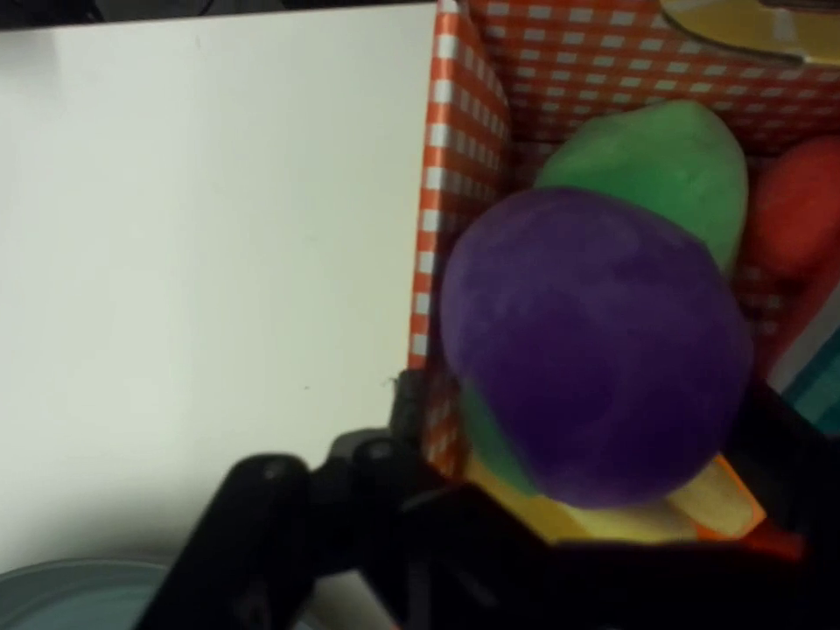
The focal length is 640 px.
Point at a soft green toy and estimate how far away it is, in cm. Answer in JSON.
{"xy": [657, 156], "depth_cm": 18.7}
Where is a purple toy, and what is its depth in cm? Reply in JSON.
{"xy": [595, 331], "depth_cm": 13.0}
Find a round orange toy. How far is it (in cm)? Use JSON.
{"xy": [816, 185], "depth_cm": 20.0}
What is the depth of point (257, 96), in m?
0.260
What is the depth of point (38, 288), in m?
0.271
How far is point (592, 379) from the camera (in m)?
0.130
